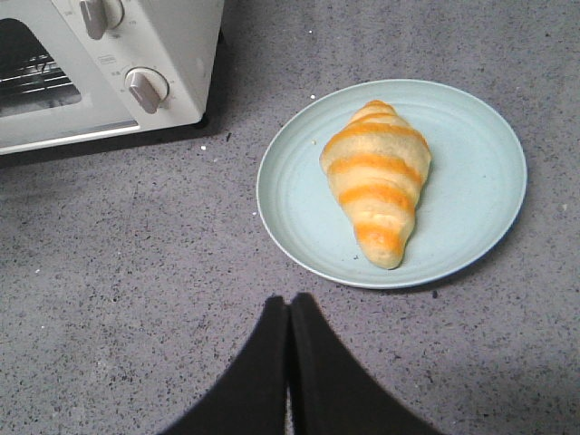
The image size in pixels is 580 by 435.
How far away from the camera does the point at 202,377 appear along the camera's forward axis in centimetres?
30.8

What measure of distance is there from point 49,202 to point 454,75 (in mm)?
411

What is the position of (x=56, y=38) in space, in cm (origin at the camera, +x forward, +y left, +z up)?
(36.4, 19.2, 13.8)

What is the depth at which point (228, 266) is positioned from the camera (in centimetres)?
35.6

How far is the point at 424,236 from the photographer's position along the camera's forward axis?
0.33 m

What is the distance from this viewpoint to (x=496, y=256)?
1.012 feet

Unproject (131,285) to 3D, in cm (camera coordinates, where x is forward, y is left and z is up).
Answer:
(36.6, 13.3, -6.4)

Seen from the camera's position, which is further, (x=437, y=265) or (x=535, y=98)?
(x=535, y=98)

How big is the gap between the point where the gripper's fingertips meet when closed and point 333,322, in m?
0.20

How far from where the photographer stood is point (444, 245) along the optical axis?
1.046 feet

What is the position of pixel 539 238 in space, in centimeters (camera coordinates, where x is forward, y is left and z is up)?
(30.8, -16.9, -2.1)

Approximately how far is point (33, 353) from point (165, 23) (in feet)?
0.92

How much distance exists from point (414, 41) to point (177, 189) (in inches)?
11.19

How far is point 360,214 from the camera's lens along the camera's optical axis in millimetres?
318

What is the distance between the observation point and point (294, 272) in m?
0.34

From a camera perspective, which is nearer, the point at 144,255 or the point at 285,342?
the point at 285,342

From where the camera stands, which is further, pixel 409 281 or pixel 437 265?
pixel 437 265

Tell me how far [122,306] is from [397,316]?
21.4 cm

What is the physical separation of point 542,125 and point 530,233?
104mm

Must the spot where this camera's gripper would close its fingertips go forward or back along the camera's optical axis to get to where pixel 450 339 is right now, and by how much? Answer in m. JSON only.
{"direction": "forward", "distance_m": 0.167}

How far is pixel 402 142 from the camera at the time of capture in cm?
32.8

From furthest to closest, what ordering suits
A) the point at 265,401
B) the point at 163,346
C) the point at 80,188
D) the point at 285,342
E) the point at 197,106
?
the point at 80,188 → the point at 197,106 → the point at 163,346 → the point at 285,342 → the point at 265,401

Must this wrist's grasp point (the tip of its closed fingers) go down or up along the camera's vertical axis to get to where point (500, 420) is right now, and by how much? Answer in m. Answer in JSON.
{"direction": "down", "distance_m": 0.088}

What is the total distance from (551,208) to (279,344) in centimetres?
29.8

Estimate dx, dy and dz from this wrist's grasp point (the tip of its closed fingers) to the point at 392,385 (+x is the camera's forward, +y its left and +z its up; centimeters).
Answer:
(15.9, -6.1, -7.8)

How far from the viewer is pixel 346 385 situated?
0.240ft

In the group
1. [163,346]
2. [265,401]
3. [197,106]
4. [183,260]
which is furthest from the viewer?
[197,106]
